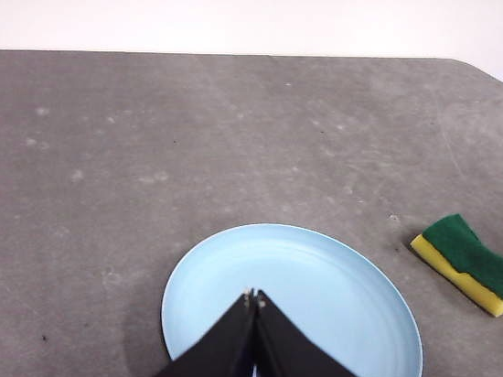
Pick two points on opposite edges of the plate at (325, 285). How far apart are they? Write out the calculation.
Physical size ≈ 20.0 cm
Opposite edges: (167, 284), (410, 314)
Size in the image = √((410 − 167)² + (314 − 284)²) = 245 px
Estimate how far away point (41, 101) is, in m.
0.54
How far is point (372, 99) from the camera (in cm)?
76.0
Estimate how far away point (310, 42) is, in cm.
85.2
